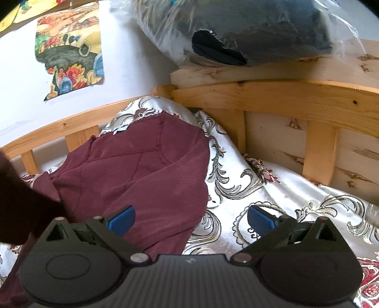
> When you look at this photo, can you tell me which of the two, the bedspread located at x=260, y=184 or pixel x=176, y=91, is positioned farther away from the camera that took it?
pixel x=176, y=91
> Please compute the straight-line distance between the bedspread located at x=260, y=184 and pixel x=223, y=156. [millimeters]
~100mm
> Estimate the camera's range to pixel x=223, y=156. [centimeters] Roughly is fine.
~30cm
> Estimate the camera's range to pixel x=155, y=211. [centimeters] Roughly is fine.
~24cm
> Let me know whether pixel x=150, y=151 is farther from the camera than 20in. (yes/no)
no
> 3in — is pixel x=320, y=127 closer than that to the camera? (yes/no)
no
